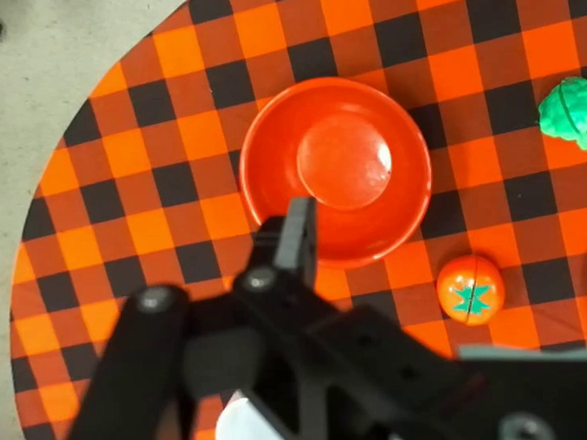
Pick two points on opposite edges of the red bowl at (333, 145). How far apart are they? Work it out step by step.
Physical span ≈ 16.7 cm
Edges: (256, 117), (420, 222)
Span in pixels = √((420 - 256)² + (222 - 117)²) = 195 px
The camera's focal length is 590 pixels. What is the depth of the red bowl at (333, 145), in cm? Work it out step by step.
Distance = focal length × physical span / span in pixels = 590 × 16.7 / 195 = 50.5 cm
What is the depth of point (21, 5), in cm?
140.7
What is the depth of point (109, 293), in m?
0.622
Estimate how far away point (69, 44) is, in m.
1.405
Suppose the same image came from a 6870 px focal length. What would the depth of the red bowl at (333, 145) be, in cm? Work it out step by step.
Distance = focal length × physical span / span in pixels = 6870 × 16.7 / 195 = 588.4 cm
